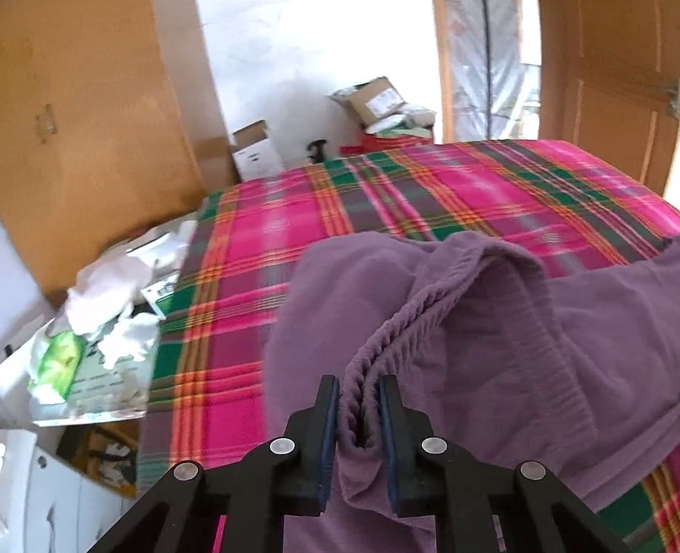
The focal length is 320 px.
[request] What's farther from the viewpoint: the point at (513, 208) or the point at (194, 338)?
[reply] The point at (513, 208).
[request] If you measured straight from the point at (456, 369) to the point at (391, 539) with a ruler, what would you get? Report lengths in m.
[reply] 0.097m.
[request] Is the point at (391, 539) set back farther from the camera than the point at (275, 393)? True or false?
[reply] False.
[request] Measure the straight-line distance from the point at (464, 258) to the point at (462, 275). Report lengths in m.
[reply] 0.017m.
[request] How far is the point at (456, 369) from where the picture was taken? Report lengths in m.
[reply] 0.162m.
